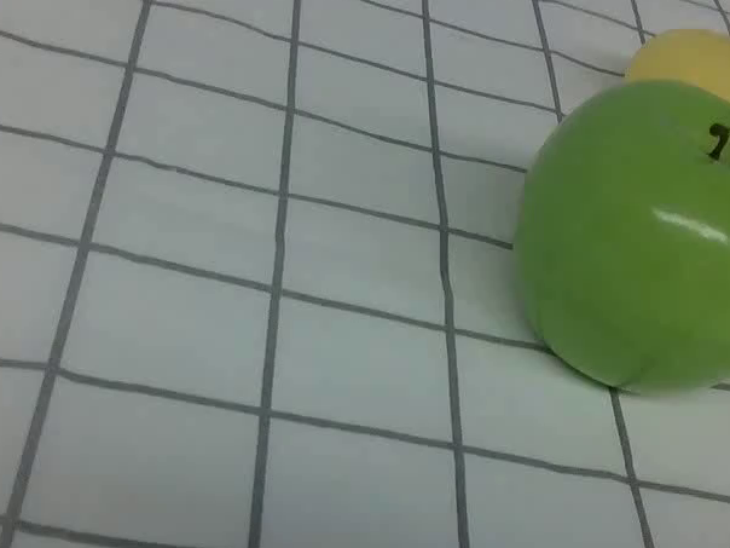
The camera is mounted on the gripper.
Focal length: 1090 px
Tell me how far into the scene point (73, 104) sits, measured from the camera. (in mm) -> It's roughly 300 mm from the lens.
Estimate the depth separation of point (34, 247) relative to point (47, 528). (in mm) -> Looks like 50 mm.
Depth to point (620, 466), please. (in mm) -> Its depth is about 270 mm.
Judge whether point (416, 401) lies more than 140 mm away from the camera. (yes/no) -> Yes
how far is point (126, 336) from point (13, 252) in real life
(in mm) -> Roughly 34 mm.
In three-dimensional space, how far apart are point (620, 466) and point (47, 528), in mm? -> About 139 mm.
